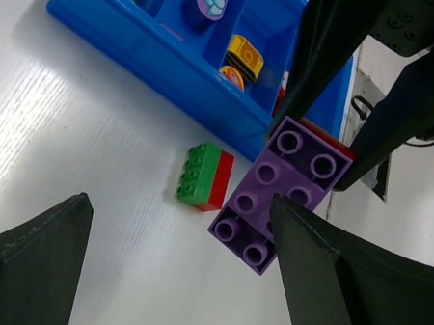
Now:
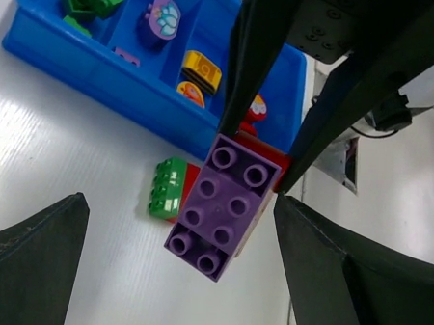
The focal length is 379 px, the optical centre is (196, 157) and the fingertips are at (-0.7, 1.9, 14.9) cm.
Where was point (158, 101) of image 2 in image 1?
[200, 83]
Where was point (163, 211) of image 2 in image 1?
[192, 197]
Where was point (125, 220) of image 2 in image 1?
[153, 202]
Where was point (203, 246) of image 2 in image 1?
[251, 235]
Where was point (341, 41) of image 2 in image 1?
[429, 32]
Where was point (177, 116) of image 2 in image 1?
[217, 100]
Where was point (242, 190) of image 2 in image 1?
[304, 180]
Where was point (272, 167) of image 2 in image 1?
[343, 159]
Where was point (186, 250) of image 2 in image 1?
[233, 237]
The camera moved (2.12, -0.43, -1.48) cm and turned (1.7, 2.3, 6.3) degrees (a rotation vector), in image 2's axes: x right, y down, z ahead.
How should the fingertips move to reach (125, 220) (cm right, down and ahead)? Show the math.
Same point in image 1: (153, 202)
Lens distortion: small
With the camera's turn undone = (153, 202) rotated by (-1.7, -2.3, -6.3) degrees = (143, 219)
Shift in x = 143 − 125 = 18 px
Pixels from centre = 143 − 196 = -53 px
Depth = (focal length × move right − pixels from centre × move ahead) / shift = (379 × 2.12 − (-53) × (-1.48)) / 18 = (803.48 − 78.44) / 18 = 725.04 / 18 = 40.3 cm
Right of the camera = (x − centre x) × depth / focal length = (125 − 196) × 40.3 / 379 = -7.5 cm
Down from the camera = (y − centre y) × depth / focal length = (220 − 157) × 40.3 / 379 = 6.7 cm
Offset = (right, down, depth) − fingertips = (-7.5, 6.7, 40.3) − (-0.7, 1.9, 14.9) = (-6.8, 4.8, 25.4) cm
Between the fingers? no
